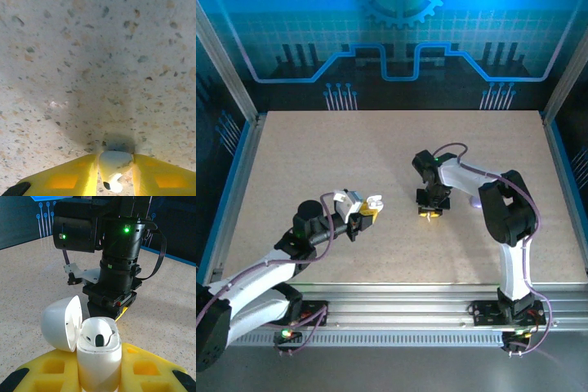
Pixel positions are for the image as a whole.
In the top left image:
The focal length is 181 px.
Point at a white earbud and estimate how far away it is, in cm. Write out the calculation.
Position in the image: (113, 164)
Edges: (98, 165), (124, 173)
Apparent span = √((124 - 98)² + (173 - 165)²) = 27 px
Real span ≈ 1.3 cm
Depth = focal length · real span / apparent span = 181 · 1.3 / 27 = 8.7 cm
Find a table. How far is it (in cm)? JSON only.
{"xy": [111, 52], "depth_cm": 6.6}
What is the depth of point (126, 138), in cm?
8.6
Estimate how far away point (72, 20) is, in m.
0.06
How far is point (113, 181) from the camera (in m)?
0.09
